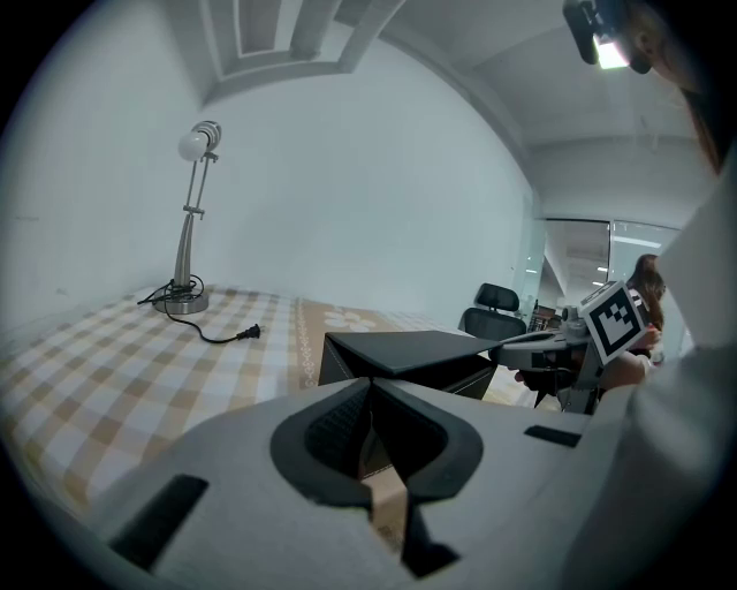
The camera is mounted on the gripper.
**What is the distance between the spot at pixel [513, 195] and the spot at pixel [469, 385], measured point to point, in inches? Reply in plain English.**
The segment joining the spot at pixel [513, 195] and the spot at pixel [469, 385] has a length of 75.7 in.

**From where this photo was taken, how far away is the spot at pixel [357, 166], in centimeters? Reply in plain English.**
Seen from the camera, the spot at pixel [357, 166] lies at a depth of 62.7 cm.

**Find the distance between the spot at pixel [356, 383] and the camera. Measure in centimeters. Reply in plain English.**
The spot at pixel [356, 383] lies at roughly 9.7 cm from the camera.

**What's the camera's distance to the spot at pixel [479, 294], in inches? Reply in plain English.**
Along the camera's viewing axis, the spot at pixel [479, 294] is 45.7 in out.

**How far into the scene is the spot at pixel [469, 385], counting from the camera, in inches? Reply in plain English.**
The spot at pixel [469, 385] lies at roughly 6.1 in from the camera.

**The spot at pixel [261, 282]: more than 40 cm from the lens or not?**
Yes

